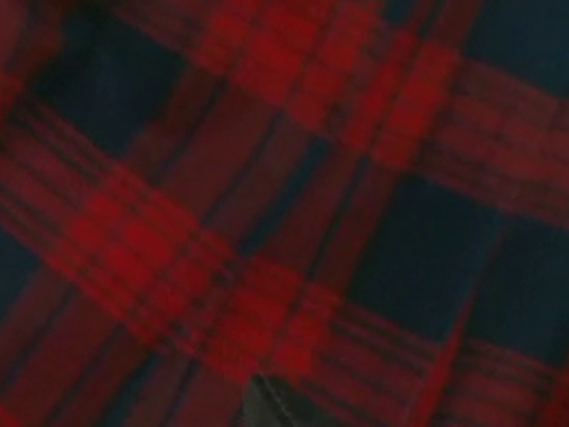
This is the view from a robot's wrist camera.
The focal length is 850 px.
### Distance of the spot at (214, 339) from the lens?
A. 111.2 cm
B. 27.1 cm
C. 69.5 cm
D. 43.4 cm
B

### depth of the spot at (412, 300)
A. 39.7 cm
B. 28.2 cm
B

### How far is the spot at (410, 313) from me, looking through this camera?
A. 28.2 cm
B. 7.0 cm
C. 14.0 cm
A

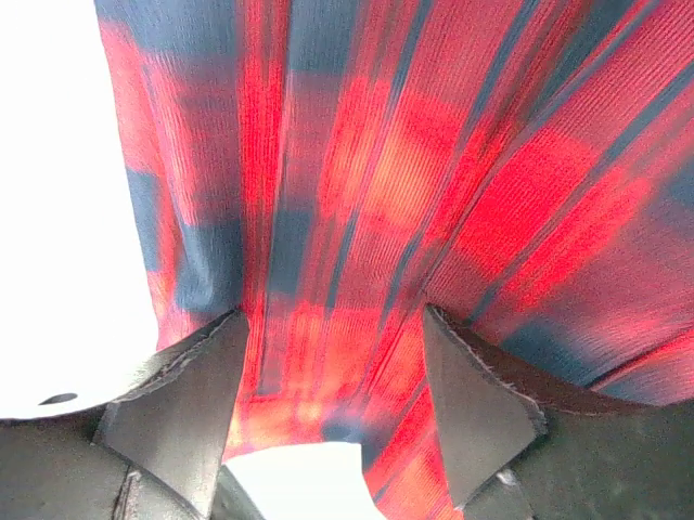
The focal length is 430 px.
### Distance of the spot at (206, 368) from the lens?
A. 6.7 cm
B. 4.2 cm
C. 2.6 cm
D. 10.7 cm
D

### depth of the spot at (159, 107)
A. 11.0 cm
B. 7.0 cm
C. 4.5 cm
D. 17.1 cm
A

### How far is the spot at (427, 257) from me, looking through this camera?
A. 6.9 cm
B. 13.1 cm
B

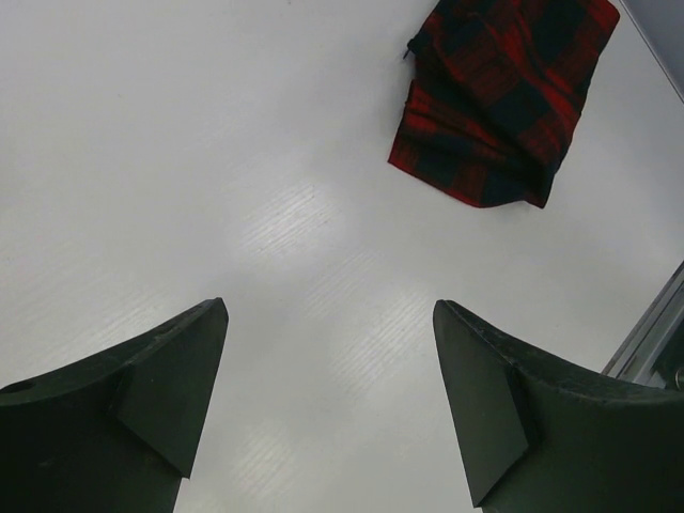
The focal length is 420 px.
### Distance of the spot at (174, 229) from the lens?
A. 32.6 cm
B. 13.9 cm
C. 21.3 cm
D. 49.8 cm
A

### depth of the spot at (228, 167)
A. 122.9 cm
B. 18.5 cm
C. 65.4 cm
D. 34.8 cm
D

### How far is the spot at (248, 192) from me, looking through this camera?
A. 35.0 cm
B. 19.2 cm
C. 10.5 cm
A

